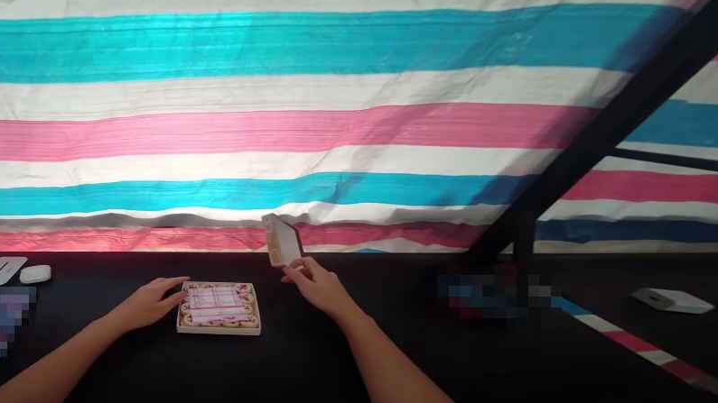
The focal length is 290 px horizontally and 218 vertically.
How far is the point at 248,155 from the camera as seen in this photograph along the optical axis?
46.7cm

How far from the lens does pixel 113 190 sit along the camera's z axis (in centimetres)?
38.5

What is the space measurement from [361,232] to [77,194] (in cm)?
56.0

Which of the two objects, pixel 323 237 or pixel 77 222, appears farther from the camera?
pixel 323 237

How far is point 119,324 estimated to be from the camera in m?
0.244

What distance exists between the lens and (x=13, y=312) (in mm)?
221

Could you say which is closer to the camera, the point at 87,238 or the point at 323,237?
the point at 87,238

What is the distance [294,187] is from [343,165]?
9.0 centimetres

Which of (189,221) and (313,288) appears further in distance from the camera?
(189,221)

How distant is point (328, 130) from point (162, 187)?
0.279 meters

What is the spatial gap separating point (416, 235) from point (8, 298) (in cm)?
80.5

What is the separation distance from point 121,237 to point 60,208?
0.133 m

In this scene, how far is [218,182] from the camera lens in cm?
46.6

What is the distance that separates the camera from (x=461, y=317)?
0.574m

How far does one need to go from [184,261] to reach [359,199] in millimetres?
402

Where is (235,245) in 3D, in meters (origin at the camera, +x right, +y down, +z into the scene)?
(-0.220, 0.106, 0.563)

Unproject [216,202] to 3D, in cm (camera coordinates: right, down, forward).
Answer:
(-22.6, -1.2, 48.8)

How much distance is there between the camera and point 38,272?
0.958 feet

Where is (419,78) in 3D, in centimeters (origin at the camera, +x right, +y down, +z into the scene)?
(6.4, -22.1, 55.6)

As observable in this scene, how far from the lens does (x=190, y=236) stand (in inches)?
19.93

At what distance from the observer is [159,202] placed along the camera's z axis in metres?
0.443
